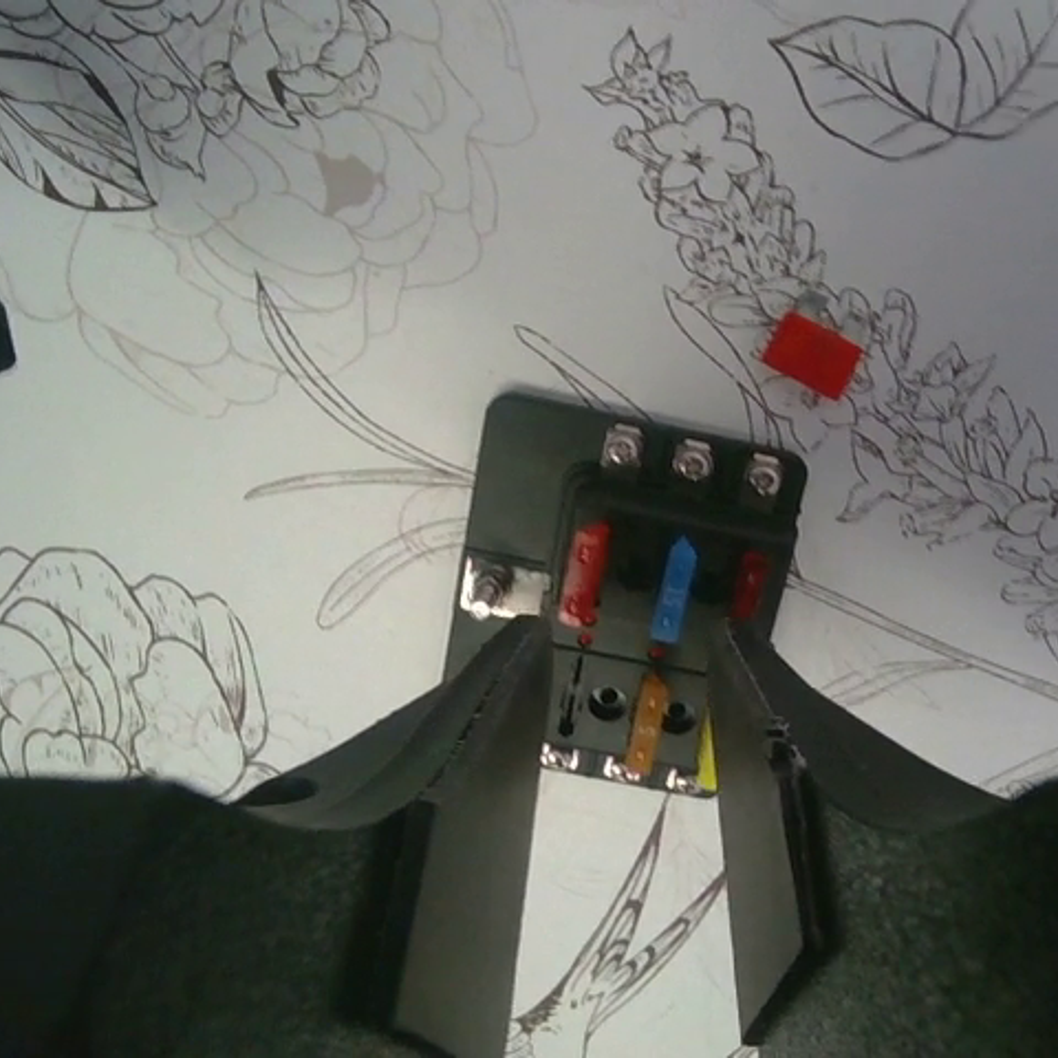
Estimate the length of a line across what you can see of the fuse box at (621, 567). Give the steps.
Physical size ≈ 8.0 cm
Edges: (579, 772), (652, 424)
Size in the image = sqrt((652 - 579)^2 + (772 - 424)^2) = 356 px
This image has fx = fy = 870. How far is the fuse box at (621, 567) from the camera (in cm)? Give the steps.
Depth = focal length * physical size / size in the image = 870 * 8.0 / 356 = 19.6 cm
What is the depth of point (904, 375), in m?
0.187
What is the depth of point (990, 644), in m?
0.202
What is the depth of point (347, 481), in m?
0.194
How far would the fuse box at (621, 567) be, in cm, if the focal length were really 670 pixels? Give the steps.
Depth = focal length * physical size / size in the image = 670 * 8.0 / 356 = 15.1 cm
